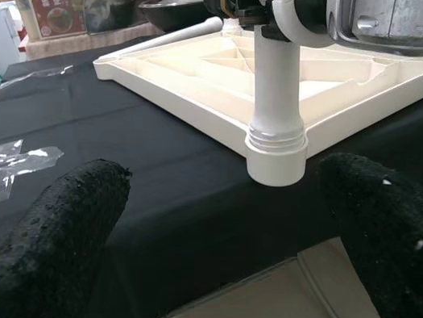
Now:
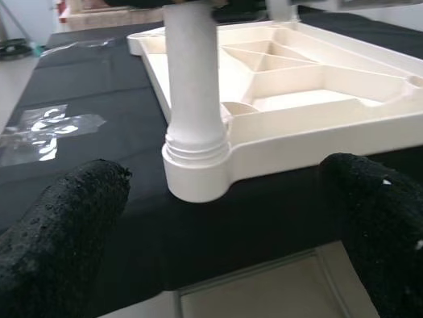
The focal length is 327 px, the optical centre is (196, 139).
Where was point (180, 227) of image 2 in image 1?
[141, 257]
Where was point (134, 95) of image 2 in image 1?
[93, 123]
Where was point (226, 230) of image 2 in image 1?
[190, 254]
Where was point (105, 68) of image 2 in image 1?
[64, 97]
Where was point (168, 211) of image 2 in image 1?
[128, 242]
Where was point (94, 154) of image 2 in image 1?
hidden
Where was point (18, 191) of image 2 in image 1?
out of view
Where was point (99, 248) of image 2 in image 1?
on the gripper
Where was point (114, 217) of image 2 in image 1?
on the gripper
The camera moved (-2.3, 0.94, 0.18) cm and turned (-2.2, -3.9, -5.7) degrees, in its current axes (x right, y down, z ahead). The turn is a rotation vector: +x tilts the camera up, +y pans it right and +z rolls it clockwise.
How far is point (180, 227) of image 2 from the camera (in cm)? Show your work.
In image 1: (141, 257)
Lens distortion: small
With the camera's turn undone = (141, 257) rotated by (2.2, 3.9, 5.7) degrees = (154, 237)
Disparity in x = 154 - 180 = -26 px
Pixels from centre = 154 - 196 = -42 px
Depth = (focal length × move right - pixels from centre × move ahead) / disparity = (327 × (-2.3) - (-42) × 0.18) / (-26) = (-752.1 - (-7.56)) / (-26) = -744.54 / (-26) = 28.6 cm
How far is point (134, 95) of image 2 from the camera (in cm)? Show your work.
In image 1: (93, 123)
Lens distortion: small
With the camera's turn undone = (93, 123) rotated by (2.2, 3.9, 5.7) degrees = (119, 102)
Disparity in x = 119 - 134 = -15 px
Pixels from centre = 119 - 196 = -77 px
Depth = (focal length × move right - pixels from centre × move ahead) / disparity = (327 × (-2.3) - (-77) × 0.18) / (-15) = (-752.1 - (-13.86)) / (-15) = -738.24 / (-15) = 49.2 cm
